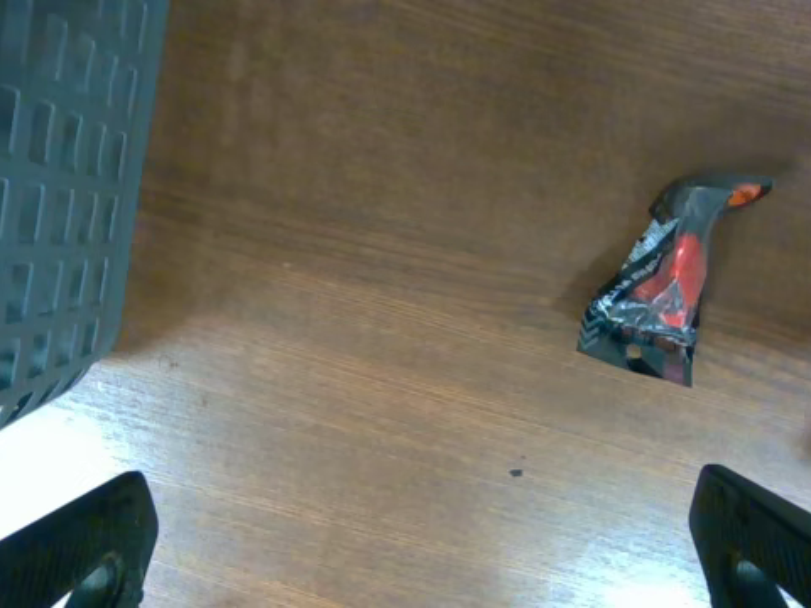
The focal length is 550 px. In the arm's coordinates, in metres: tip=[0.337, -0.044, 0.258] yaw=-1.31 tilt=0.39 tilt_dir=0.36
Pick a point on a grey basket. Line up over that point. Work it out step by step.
Grey basket: at (22, 75)
Where the gripper would land: (443, 330)
Gap right in the picture ≈ -0.174 m
Gap up in the picture ≈ 0.118 m
Picture right, in the arm's axes = (cos(yaw), sin(yaw)) = (cos(-1.31), sin(-1.31)) = (0.258, -0.966)
Picture up, in the arm's axes = (-sin(yaw), cos(yaw)) = (0.966, 0.258)
Move = gap right × picture right + gap up × picture up = -0.174 × (0.258, -0.966) + 0.118 × (0.966, 0.258) = (0.069, 0.199) m
Goal = tip + move = (0.337, -0.044) + (0.069, 0.199) = (0.406, 0.155) m
Length of the move = √(0.069² + 0.199²) = 0.211 m
Already lined up (within 0.02 m)? 0.211 ≥ 0.02, so no
